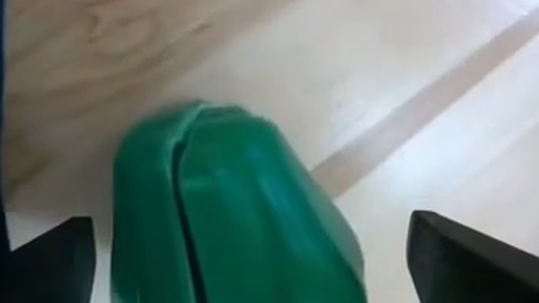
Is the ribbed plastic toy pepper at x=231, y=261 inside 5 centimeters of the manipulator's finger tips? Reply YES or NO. YES
